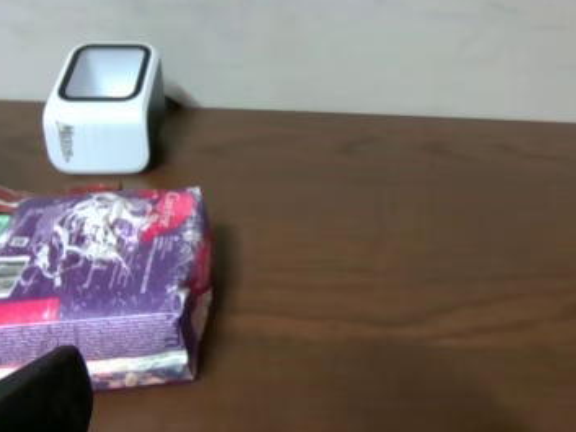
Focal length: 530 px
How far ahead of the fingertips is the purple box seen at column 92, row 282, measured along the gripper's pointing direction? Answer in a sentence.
In the gripper's forward direction, the gap from the tips to the purple box measures 15.3 cm.
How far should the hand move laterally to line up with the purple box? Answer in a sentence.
The left-right offset of the purple box with respect to the end effector is 12.9 cm left.
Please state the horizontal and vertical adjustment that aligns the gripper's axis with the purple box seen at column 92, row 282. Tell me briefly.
Shift 12.9 cm left and 8.2 cm down.
